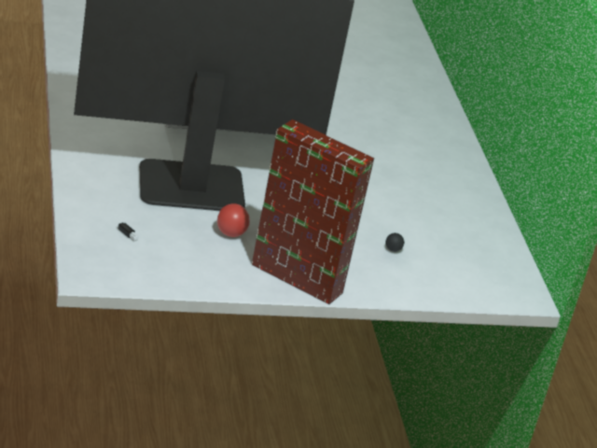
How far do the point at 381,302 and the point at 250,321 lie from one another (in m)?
1.363

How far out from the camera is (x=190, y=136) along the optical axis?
323.8 cm

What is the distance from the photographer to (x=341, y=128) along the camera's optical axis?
3.662 m

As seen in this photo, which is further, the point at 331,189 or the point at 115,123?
the point at 115,123

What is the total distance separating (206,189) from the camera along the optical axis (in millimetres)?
3328

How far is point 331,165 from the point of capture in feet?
9.637

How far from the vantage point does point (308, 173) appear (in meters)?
2.974

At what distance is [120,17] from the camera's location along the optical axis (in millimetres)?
3101

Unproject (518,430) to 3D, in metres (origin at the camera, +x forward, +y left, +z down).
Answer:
(3.371, -0.467, 0.439)

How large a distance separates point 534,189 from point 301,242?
0.588m

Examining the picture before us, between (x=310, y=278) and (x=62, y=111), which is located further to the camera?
(x=62, y=111)

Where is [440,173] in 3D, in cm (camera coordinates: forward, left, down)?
(356.9, -32.0, -11.4)

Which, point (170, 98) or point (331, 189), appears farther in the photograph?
point (170, 98)

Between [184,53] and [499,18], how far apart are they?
83.9 centimetres

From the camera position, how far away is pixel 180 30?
10.267 feet

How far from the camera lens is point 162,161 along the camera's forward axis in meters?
3.387

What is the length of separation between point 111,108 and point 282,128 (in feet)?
1.394
